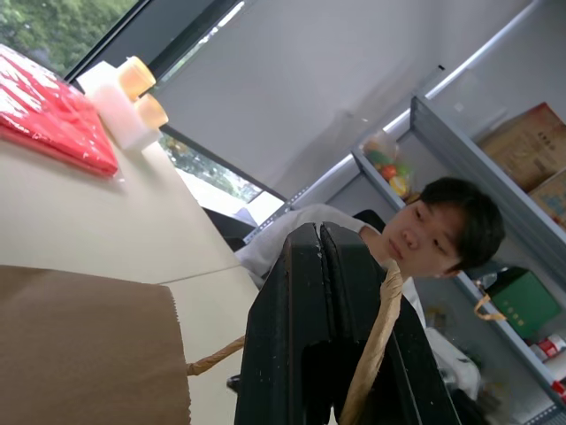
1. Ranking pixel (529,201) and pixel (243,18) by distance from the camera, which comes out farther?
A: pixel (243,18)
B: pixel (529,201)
B
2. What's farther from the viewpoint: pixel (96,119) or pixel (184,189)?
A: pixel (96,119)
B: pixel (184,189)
B
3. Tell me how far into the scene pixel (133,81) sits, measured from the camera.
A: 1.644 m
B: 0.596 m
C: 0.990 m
B
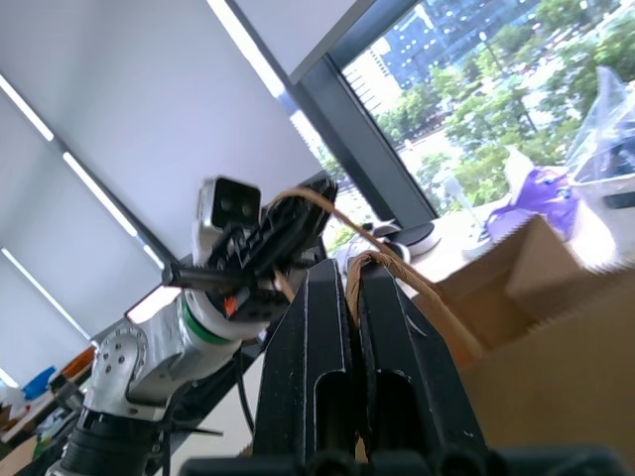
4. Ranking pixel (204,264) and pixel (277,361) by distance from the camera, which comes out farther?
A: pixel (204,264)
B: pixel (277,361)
A
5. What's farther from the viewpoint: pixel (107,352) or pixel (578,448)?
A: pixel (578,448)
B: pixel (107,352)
B
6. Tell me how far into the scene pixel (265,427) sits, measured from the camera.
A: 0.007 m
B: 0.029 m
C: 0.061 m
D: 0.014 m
C
